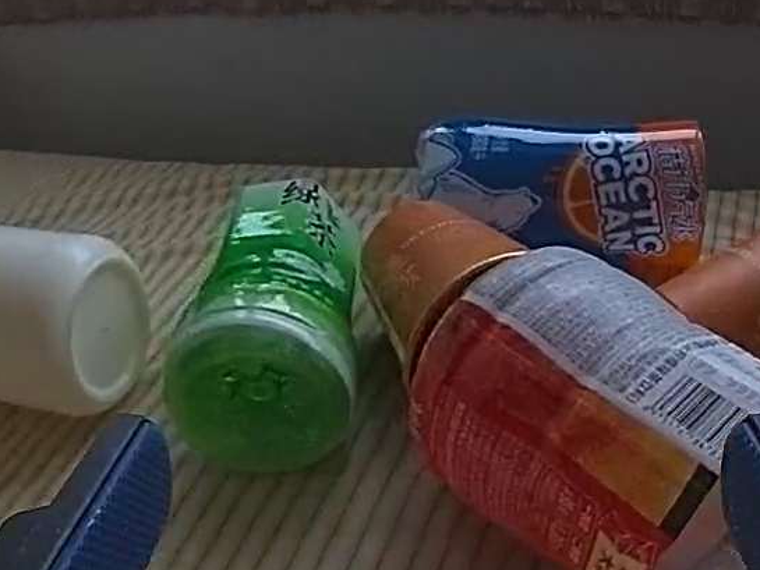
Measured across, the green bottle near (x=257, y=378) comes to 0.06 meters.
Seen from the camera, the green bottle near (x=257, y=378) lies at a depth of 0.27 meters.
